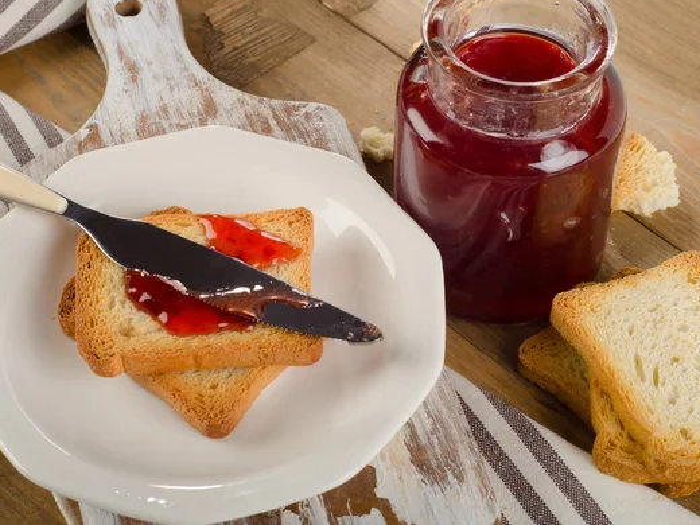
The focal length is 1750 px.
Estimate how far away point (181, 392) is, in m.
0.676
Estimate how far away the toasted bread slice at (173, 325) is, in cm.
67.7
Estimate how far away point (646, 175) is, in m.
0.777
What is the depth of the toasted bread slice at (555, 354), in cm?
72.7
